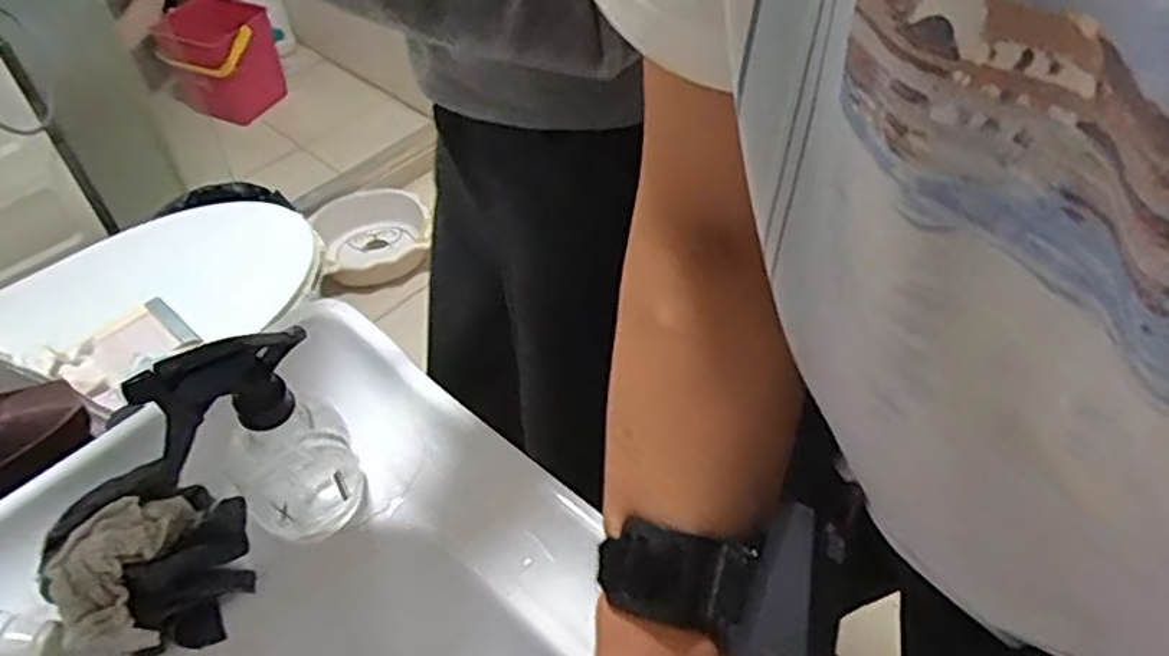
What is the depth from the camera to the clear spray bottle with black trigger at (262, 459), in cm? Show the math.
Opposite edges: (218, 340), (305, 542)
Real size across the line of sight ~ 12.5 cm
Apparent size = sqrt((305 - 218)**2 + (542 - 340)**2) = 220 px
Focal length ~ 830 px
Distance = focal length * real size / apparent size = 830 * 12.5 / 220 = 47.2 cm
